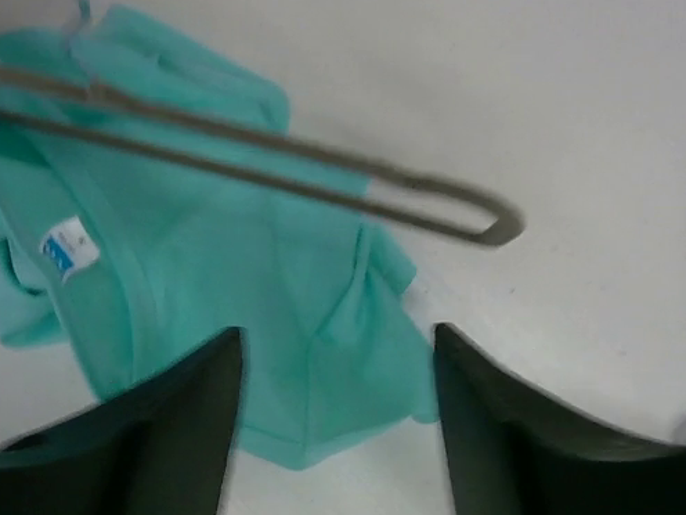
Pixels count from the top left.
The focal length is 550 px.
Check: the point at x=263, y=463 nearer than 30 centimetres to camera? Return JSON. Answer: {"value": true}
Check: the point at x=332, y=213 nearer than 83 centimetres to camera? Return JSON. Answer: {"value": true}
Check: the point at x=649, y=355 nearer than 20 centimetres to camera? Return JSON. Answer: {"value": false}
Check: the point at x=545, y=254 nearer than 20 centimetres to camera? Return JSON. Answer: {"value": false}
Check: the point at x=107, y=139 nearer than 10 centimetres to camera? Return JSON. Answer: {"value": false}
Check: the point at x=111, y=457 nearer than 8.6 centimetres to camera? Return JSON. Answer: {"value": true}
